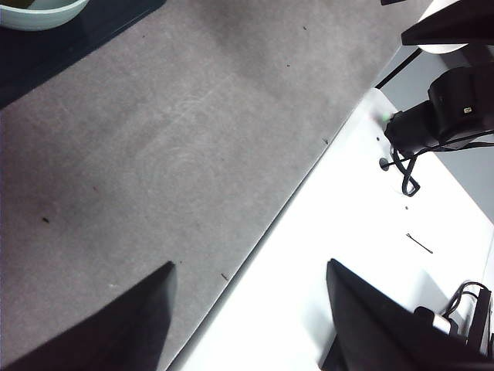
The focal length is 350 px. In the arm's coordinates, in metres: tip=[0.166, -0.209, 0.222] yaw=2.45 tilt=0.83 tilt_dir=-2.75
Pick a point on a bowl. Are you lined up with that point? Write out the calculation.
Bowl: pixel (45, 15)
Where the gripper would land, going straight down: (143, 296)
Gap right in the picture ≈ -0.104 m
Gap up in the picture ≈ 0.198 m
Picture right, in the arm's axes = (cos(yaw), sin(yaw)) = (cos(2.45), sin(2.45)) = (-0.770, 0.638)
Picture up, in the arm's axes = (-sin(yaw), cos(yaw)) = (-0.638, -0.770)
Move = gap right × picture right + gap up × picture up = -0.104 × (-0.770, 0.638) + 0.198 × (-0.638, -0.770) = (-0.046, -0.219) m
Target = tip + move = (0.166, -0.209) + (-0.046, -0.219) = (0.120, -0.428) m
Length of the move = √((-0.046)² + (-0.219)²) = 0.224 m
Lined up (within 0.02 m)? 0.224 ≥ 0.02, so no
